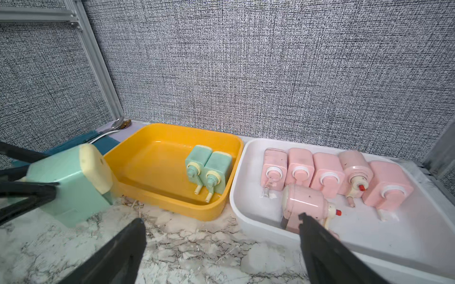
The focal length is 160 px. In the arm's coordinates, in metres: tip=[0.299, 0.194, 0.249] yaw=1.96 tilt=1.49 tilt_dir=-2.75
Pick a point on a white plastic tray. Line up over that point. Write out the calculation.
White plastic tray: pixel (406, 247)
Where the gripper would land: below the image
Offset right in the image ≈ 0.322 m
Offset up in the image ≈ 0.100 m
Image right, in the arm's axes = (cos(yaw), sin(yaw)) = (cos(1.96), sin(1.96)) = (-0.379, 0.925)
Image up, in the arm's axes = (-sin(yaw), cos(yaw)) = (-0.925, -0.379)
Move = offset right * image right + offset up * image up = 0.322 * (-0.379, 0.925) + 0.100 * (-0.925, -0.379) = (-0.215, 0.260) m
Goal = tip + move = (0.299, 0.194) + (-0.215, 0.260) = (0.084, 0.454) m
Length of the move = sqrt((-0.215)^2 + 0.260^2) = 0.337 m
Lined up already (within 0.02 m)? 0.337 >= 0.02, so no
